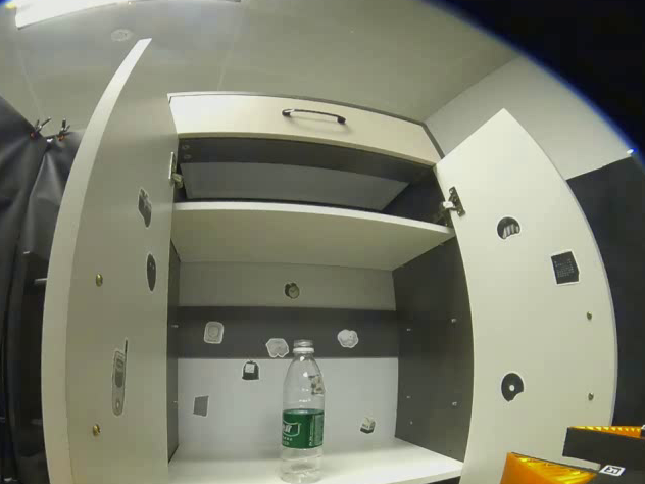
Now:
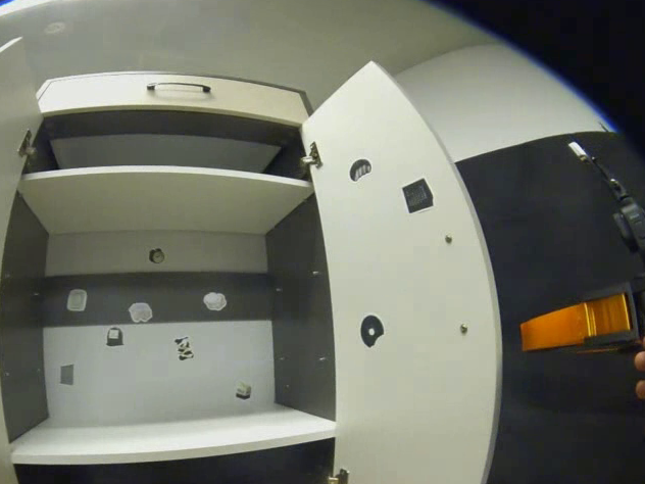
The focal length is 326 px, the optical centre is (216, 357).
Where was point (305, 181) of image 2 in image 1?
[445, 226]
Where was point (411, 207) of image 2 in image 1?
[559, 278]
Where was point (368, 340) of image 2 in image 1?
[508, 395]
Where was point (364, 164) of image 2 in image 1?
[512, 224]
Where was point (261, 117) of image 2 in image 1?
[397, 155]
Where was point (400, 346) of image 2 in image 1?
[535, 404]
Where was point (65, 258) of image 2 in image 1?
[200, 289]
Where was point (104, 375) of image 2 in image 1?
[237, 407]
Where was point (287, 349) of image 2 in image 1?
[415, 389]
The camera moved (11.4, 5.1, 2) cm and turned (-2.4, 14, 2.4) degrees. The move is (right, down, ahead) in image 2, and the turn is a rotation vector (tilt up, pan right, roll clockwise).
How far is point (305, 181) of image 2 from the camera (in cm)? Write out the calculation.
Same point in image 1: (445, 226)
Lens distortion: too large to triangulate
Depth ≈ 46.6 cm
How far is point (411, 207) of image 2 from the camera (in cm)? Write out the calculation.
Same point in image 1: (559, 278)
Lens distortion: too large to triangulate
Depth ≈ 26.8 cm
